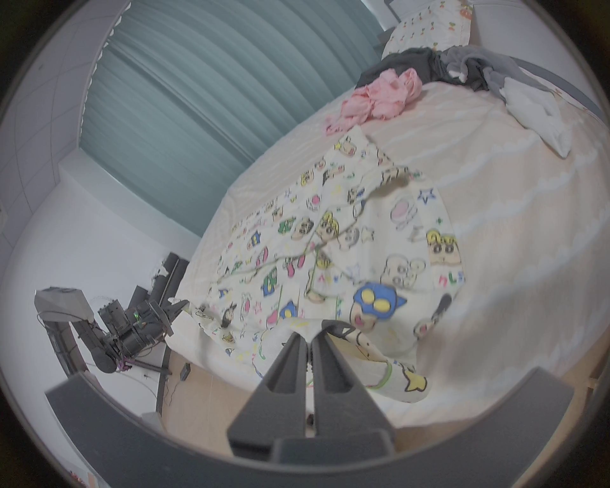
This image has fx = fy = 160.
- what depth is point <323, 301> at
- Point <323, 301> sits about 7.7 inches away.
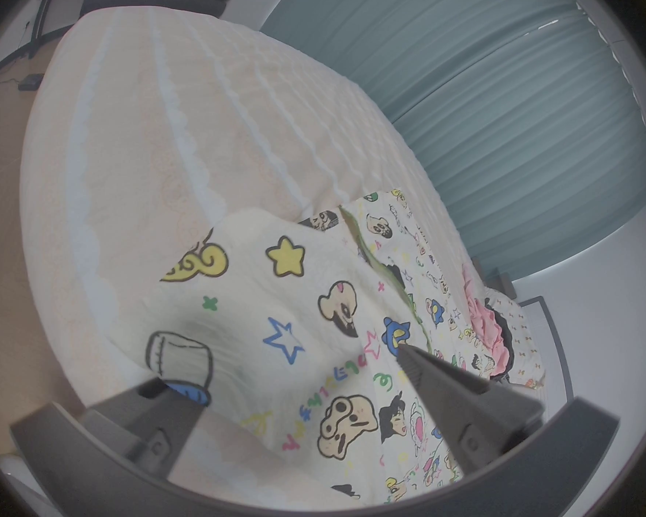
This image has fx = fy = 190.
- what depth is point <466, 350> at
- Point <466, 350> sits about 13.7 inches away.
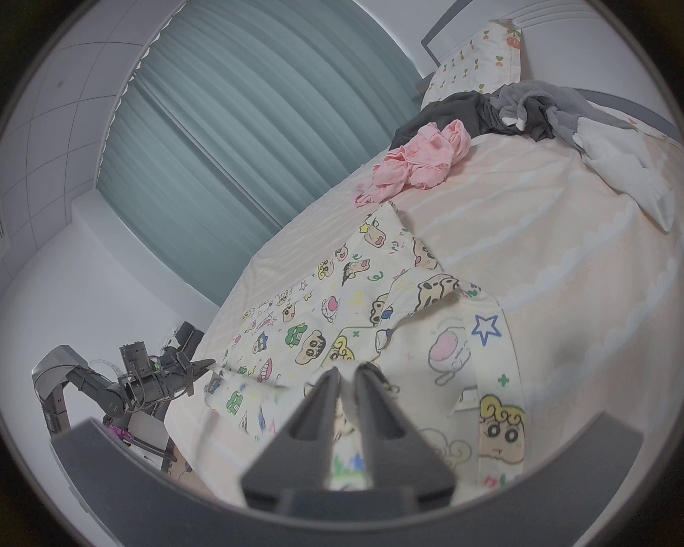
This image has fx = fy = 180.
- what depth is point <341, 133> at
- Point <341, 133> sits about 46.1 inches away.
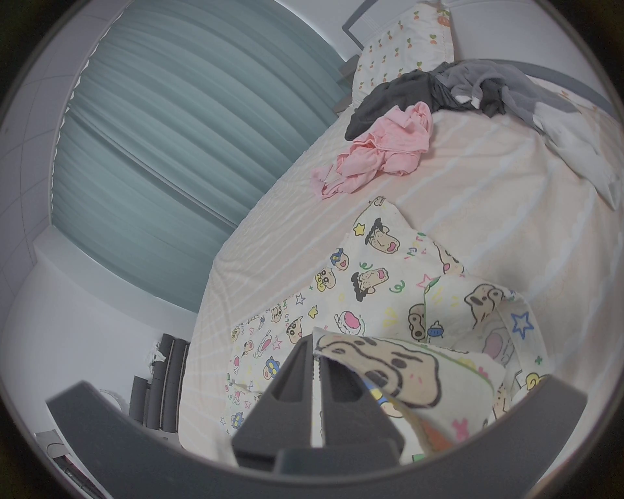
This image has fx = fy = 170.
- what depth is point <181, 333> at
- Point <181, 333> sits about 69.0 inches away.
